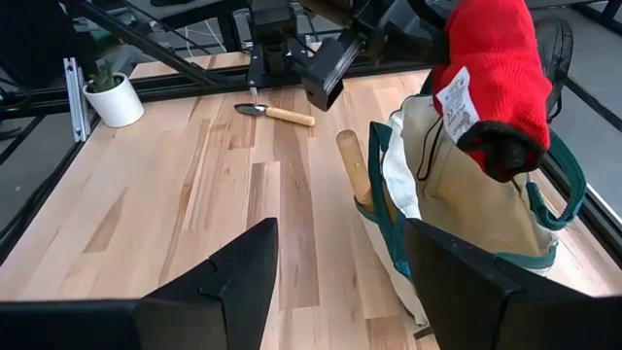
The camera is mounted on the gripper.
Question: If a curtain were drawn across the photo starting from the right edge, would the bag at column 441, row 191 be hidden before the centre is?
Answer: yes

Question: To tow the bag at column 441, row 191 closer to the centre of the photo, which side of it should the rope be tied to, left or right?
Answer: left

